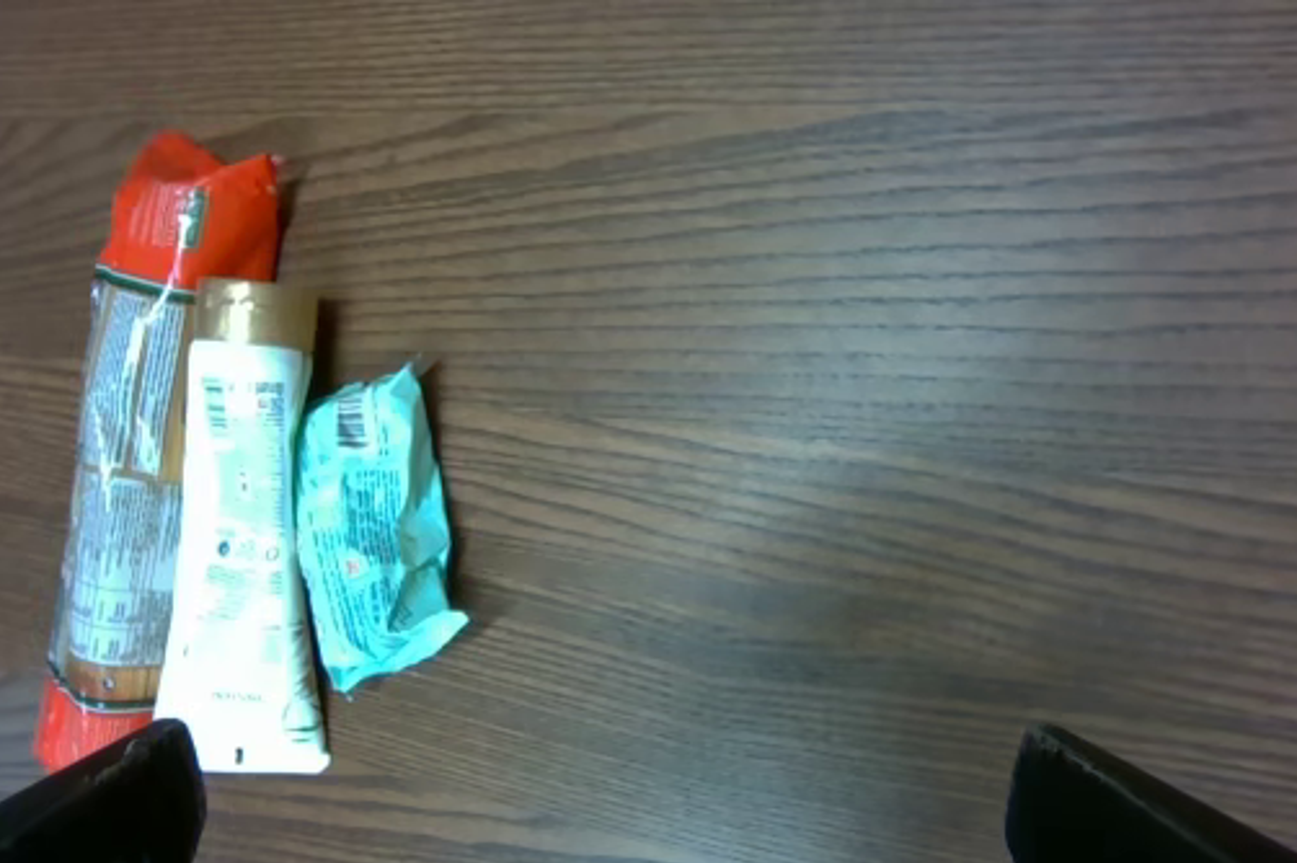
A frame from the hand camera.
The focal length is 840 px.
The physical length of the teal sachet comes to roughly 11.5 cm.
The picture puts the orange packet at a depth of 35.5 cm.
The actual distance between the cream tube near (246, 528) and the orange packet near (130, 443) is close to 6.8 cm.
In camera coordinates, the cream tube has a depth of 34.0 cm.
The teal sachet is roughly 6.2 cm across.
